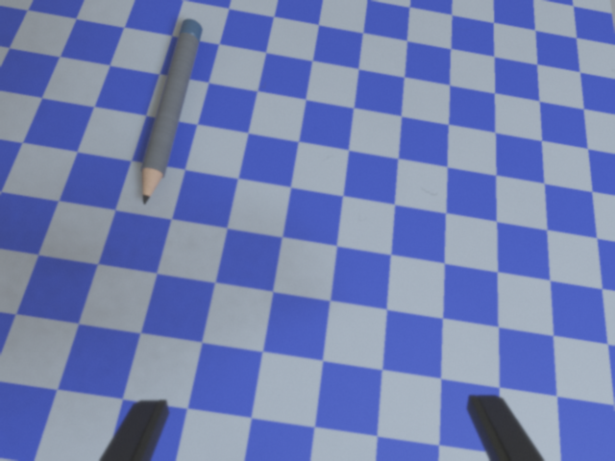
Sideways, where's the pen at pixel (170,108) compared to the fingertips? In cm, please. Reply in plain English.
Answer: Measured left/right from the fingertips, the pen at pixel (170,108) sits 6.1 centimeters left.
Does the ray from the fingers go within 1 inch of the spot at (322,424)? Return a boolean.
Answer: false
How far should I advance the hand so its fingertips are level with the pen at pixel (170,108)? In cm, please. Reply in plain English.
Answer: Measured along the approach axis, the fingertips are short of the pen at pixel (170,108) by 10.1 centimeters.
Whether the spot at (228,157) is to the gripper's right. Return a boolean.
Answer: false
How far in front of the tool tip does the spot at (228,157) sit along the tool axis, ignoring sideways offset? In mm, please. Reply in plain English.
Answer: In the gripper's forward direction, the gap from the tips to the spot at (228,157) measures 98 millimeters.
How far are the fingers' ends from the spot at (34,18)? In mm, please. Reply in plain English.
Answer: The gap between the jaw tips and the spot at (34,18) is about 216 millimeters.
